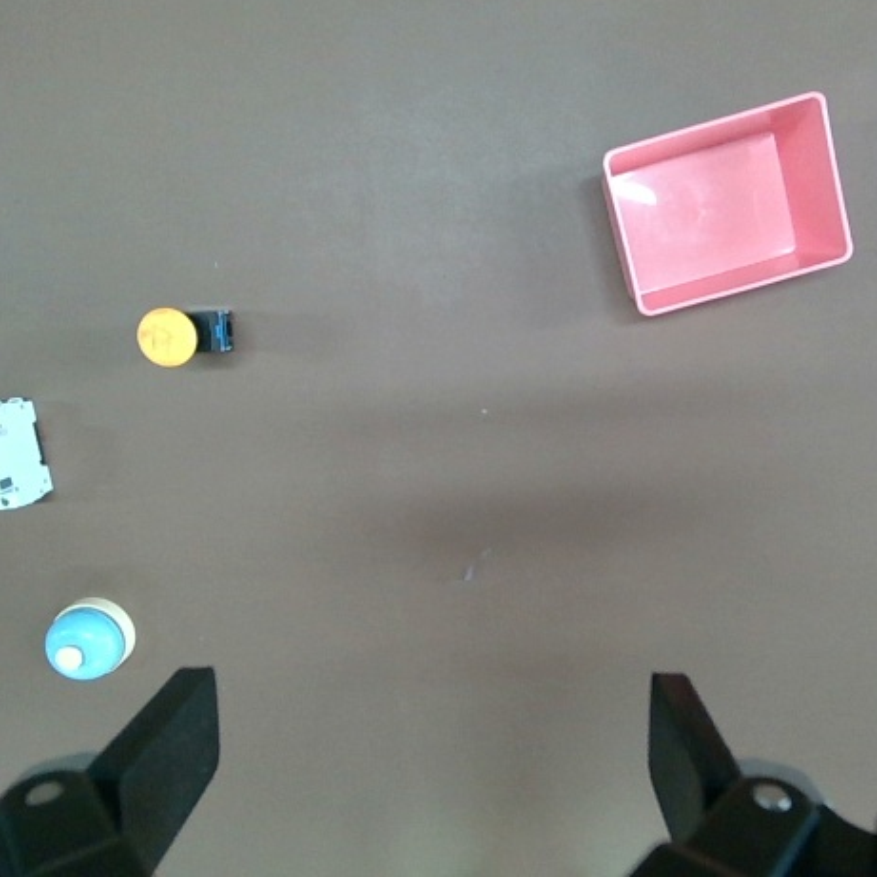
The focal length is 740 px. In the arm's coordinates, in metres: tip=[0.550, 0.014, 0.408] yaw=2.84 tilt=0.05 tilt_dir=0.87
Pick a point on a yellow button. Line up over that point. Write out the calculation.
Yellow button: pixel (166, 330)
Where the gripper would land: (482, 411)
Error right in the picture ≈ -0.203 m
Error up in the picture ≈ 0.070 m
Picture right, in the arm's axes = (cos(yaw), sin(yaw)) = (cos(2.84), sin(2.84)) = (-0.955, 0.297)
Picture up, in the arm's axes = (-sin(yaw), cos(yaw)) = (-0.297, -0.955)
Move = error right × picture right + error up × picture up = -0.203 × (-0.955, 0.297) + 0.070 × (-0.297, -0.955) = (0.173, -0.127) m
Goal = tip + move = (0.550, 0.014) + (0.173, -0.127) = (0.723, -0.113) m
Distance to move = √(0.173² + (-0.127)²) = 0.215 m
Lined up before the move (within 0.02 m)? 0.215 ≥ 0.02, so no
